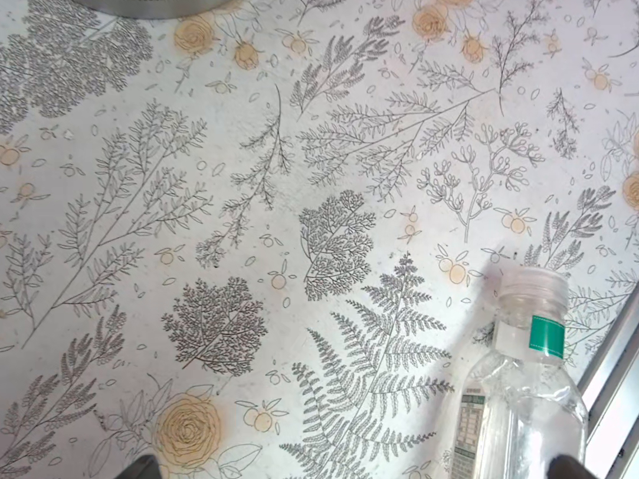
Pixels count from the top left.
Question: Give the depth of the surface at (304, 84) relative to the camera.
Answer: roughly 11.6 inches

Question: Give the depth of the surface at (145, 218) relative to the camera.
Answer: roughly 10.7 inches

Question: Give the depth of the surface at (473, 158) relative to the camera.
Answer: roughly 11.2 inches

Question: Give the depth of the surface at (405, 154) relative to the camera.
Answer: roughly 11.2 inches

Question: Give the depth of the surface at (43, 100) relative to the camera.
Answer: roughly 11.3 inches

Question: Give the depth of the surface at (158, 171) relative to the camera.
Answer: roughly 11.0 inches

